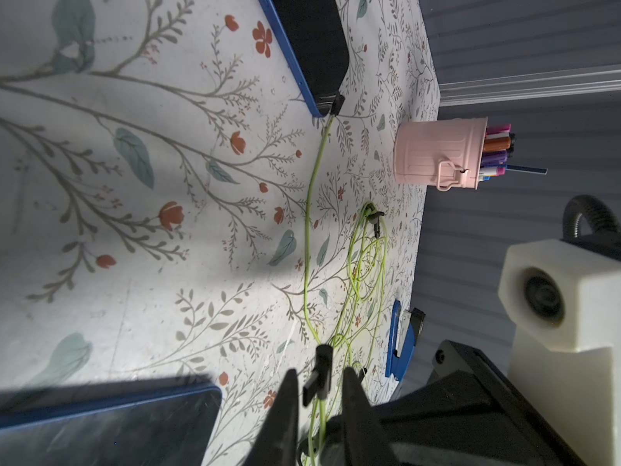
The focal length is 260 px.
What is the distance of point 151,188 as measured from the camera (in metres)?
0.115

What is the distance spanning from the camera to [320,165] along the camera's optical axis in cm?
22.5

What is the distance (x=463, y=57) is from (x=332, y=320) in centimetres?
61.2

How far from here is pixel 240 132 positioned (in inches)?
5.91

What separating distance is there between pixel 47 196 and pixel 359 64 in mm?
264

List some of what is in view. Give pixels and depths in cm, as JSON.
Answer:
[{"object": "plug", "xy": [335, 105], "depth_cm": 22.4}]

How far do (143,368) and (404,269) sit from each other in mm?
531

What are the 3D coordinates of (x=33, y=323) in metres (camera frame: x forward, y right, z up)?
(0.090, -0.092, -0.028)

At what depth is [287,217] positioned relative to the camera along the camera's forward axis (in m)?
0.197

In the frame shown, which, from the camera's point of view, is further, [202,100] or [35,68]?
[202,100]

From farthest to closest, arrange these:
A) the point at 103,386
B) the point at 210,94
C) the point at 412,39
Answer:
1. the point at 412,39
2. the point at 210,94
3. the point at 103,386

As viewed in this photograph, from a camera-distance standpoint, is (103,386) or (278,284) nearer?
(103,386)

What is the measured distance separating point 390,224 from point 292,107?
293mm

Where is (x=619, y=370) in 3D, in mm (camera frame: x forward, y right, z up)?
(76, 93, -39)

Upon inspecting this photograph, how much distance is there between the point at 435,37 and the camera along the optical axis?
0.520 meters

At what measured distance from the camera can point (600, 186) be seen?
53.2 cm

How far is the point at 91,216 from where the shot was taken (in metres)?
0.099

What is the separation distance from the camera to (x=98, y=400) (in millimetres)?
107
